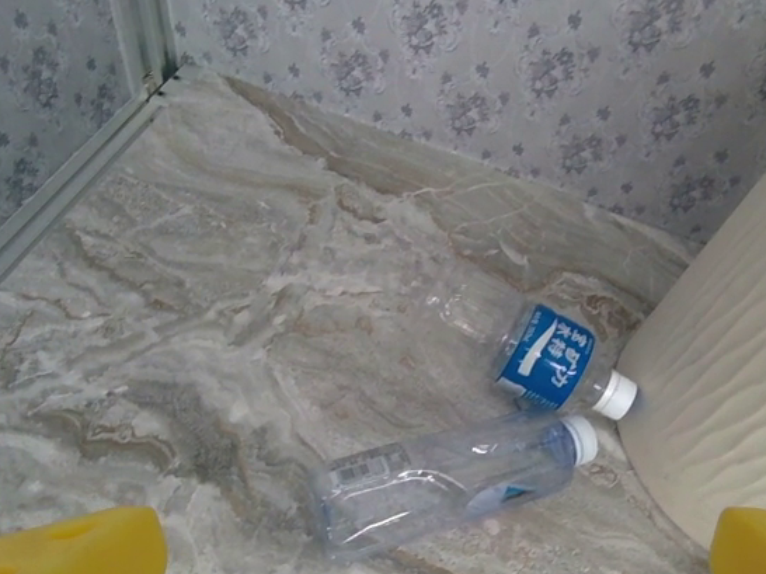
depth from camera for the bottle seen at <392, 493>
Report lengths in centimetres. Round it. Spell it out.
Answer: Twenty-nine centimetres.
depth from camera for the blue label seen at <545, 366>
Report lengths in centimetres. Round it. Spell it out.
Answer: Thirty-six centimetres.
I'm wondering whether the bottle seen at <392, 493> is less wide than 4 centimetres. Write 1 for yes and 0 for no.
Answer: 0
Determine whether the blue label seen at <545, 366> is wider than 10 centimetres. Write 1 for yes and 0 for no.
Answer: 0
The bottle seen at <392, 493>: how long? Report lengths in centimetres. Round it. Spell it out.
Answer: Eighteen centimetres.
Any idea how far the blue label seen at <545, 366> is from the bottle seen at <392, 493>? Report lengths in centimetres. Round it. Spell it out.
Answer: Thirteen centimetres.
